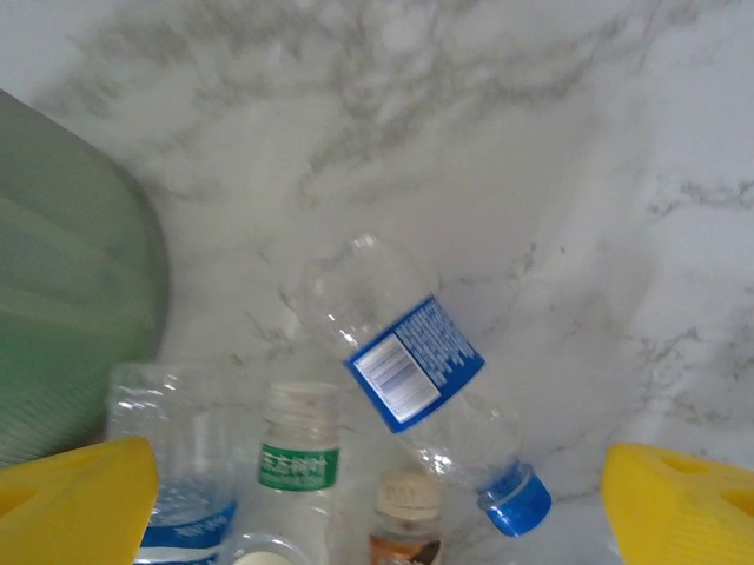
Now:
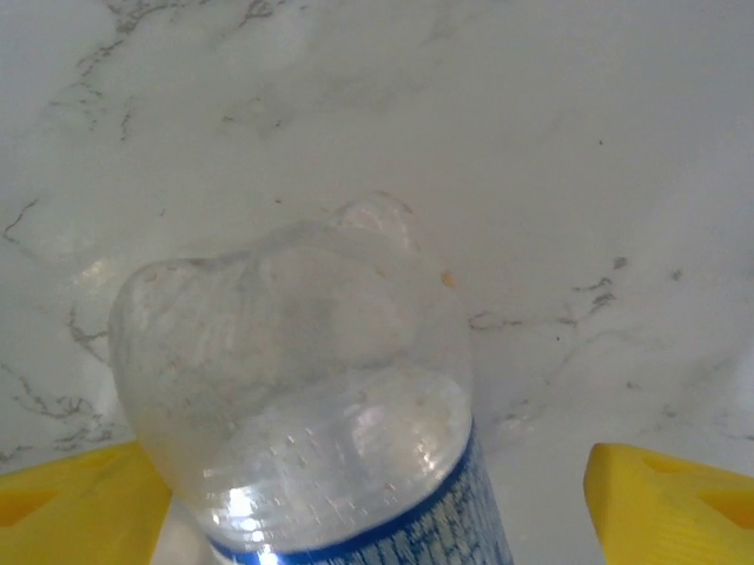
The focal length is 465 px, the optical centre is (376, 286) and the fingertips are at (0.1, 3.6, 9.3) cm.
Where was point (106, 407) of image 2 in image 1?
[291, 333]
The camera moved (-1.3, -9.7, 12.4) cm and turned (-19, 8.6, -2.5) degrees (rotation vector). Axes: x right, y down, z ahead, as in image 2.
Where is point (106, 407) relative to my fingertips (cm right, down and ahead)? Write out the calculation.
Same point in image 1: (291, 333)
Lens distortion: small
With the camera's turn undone = (291, 333) rotated by (19, -8.6, 2.5) degrees = (214, 169)
Disparity in y = 169 - 407 = -238 px
Pixels from centre = 169 - 286 = -117 px
Depth = (focal length * move down - pixels from centre * move ahead) / disparity = (465 * (-9.7) - (-117) * 12.4) / (-238) = (-4510.5 - (-1450.8)) / (-238) = -3059.7 / (-238) = 12.9 cm
Right of the camera = (x - centre x) * depth / focal length = (106 - 376) * 12.9 / 465 = -7.5 cm
Down from the camera = (y - centre y) * depth / focal length = (407 - 286) * 12.9 / 465 = 3.4 cm
Offset = (right, down, depth) - fingertips = (-7.5, 3.4, 12.9) - (0.1, 3.6, 9.3) = (-7.6, -0.2, 3.6) cm
Between the fingers? no
